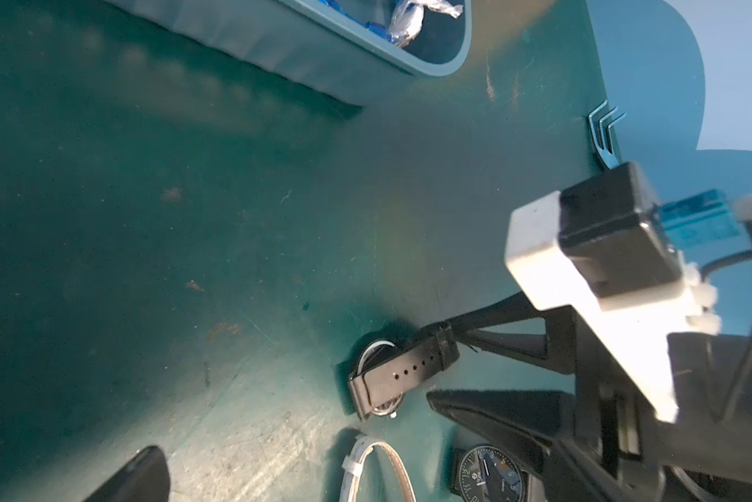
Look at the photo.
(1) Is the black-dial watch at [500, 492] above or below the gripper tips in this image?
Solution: below
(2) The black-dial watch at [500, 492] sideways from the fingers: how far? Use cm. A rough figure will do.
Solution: 9 centimetres right
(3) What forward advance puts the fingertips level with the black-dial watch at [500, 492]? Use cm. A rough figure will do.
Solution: 8 centimetres
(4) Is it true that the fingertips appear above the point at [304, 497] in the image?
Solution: yes
